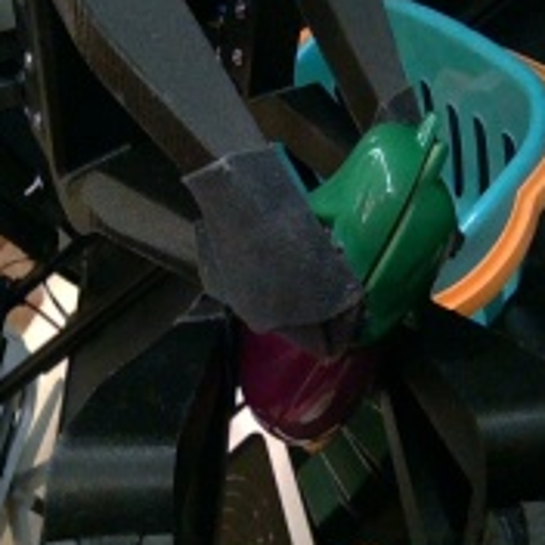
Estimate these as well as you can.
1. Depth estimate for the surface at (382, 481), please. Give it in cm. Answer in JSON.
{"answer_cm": 37.8}
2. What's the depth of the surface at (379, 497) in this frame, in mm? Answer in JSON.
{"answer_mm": 384}
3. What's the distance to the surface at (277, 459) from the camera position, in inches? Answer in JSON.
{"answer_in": 17.3}
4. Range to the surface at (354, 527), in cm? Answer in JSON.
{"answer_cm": 38.7}
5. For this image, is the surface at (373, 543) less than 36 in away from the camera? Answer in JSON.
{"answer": true}
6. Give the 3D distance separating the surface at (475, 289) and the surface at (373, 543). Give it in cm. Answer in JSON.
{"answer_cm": 17.6}
